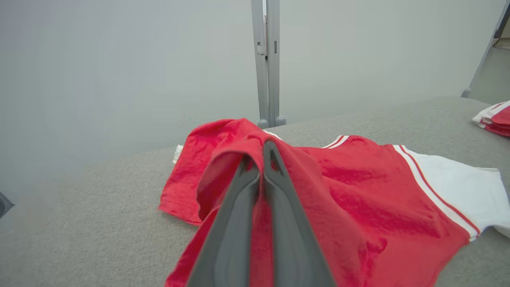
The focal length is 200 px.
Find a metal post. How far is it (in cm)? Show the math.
Position in the image: (266, 63)
Opposite edges: (255, 64), (279, 62)
Apparent size = sqrt((279 - 255)^2 + (64 - 62)^2) = 24 px
Actual size: about 7.7 cm
Distance = focal length * actual size / apparent size = 200 * 7.7 / 24 = 64.2 cm
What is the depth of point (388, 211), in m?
0.20
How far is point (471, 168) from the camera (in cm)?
26.3
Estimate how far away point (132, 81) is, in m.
0.56
